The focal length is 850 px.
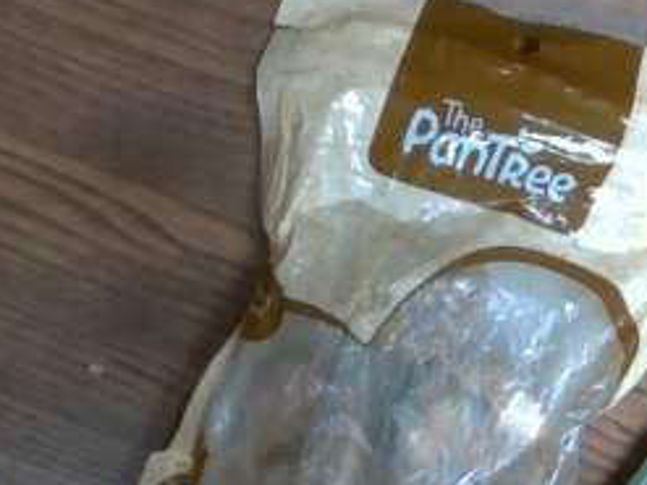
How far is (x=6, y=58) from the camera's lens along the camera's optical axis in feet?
0.894

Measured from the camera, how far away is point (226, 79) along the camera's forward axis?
27.3 centimetres

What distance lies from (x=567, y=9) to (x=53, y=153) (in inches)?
6.76

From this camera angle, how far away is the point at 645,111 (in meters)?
0.247

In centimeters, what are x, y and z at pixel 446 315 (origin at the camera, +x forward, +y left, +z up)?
(24.5, -3.6, -2.1)

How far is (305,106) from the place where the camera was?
25.2 centimetres

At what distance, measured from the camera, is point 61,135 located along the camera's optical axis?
0.903 feet

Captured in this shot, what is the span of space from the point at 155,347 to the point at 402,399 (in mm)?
85

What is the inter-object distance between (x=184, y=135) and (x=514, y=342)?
122mm

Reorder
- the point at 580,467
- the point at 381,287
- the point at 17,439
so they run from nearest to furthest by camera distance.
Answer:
1. the point at 381,287
2. the point at 580,467
3. the point at 17,439

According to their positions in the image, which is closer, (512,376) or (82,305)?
(512,376)

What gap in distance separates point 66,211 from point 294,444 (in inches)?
4.09

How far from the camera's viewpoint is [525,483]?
0.841ft

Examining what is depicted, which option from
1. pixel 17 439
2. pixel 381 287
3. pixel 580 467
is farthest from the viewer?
pixel 17 439

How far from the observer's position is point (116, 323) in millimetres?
282

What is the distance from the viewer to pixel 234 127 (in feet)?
0.901

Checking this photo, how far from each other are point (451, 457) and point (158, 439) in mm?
98

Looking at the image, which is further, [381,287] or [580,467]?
[580,467]

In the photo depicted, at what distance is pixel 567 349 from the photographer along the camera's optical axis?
0.828 ft

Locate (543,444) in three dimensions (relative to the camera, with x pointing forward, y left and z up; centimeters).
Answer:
(25.6, -6.7, -6.1)

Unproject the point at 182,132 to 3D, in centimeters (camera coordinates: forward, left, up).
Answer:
(27.5, 4.5, 3.5)

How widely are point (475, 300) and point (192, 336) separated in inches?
3.72

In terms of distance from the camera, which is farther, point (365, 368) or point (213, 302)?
point (213, 302)
